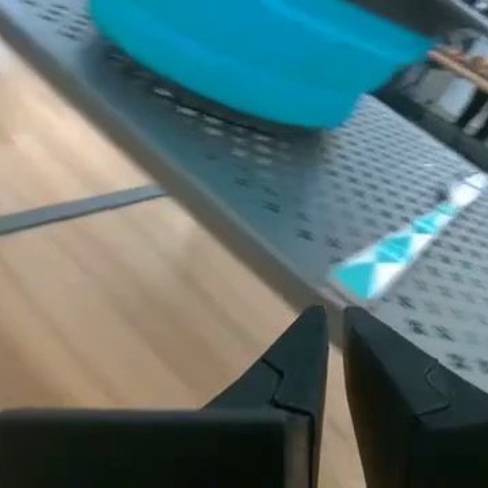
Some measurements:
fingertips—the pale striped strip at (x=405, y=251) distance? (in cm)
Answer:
The fingertips are 7.3 centimeters from the pale striped strip at (x=405, y=251).
